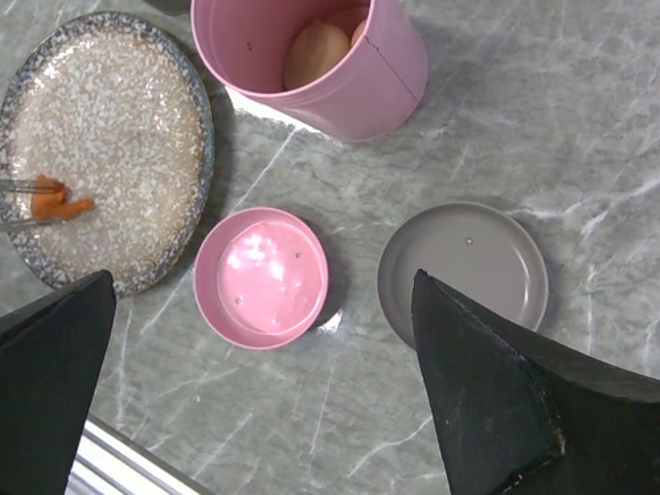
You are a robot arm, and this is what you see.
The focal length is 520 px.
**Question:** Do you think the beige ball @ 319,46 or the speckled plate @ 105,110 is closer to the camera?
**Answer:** The closer one is the beige ball.

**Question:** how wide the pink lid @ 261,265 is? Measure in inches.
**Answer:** 4.3in or so.

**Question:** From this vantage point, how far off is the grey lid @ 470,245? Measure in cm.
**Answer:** It's roughly 37.1cm from the lens.

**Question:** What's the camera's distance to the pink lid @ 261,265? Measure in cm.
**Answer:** 43.4cm from the camera.

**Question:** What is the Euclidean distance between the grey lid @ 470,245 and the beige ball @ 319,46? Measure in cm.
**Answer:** I'd say 17.9cm.

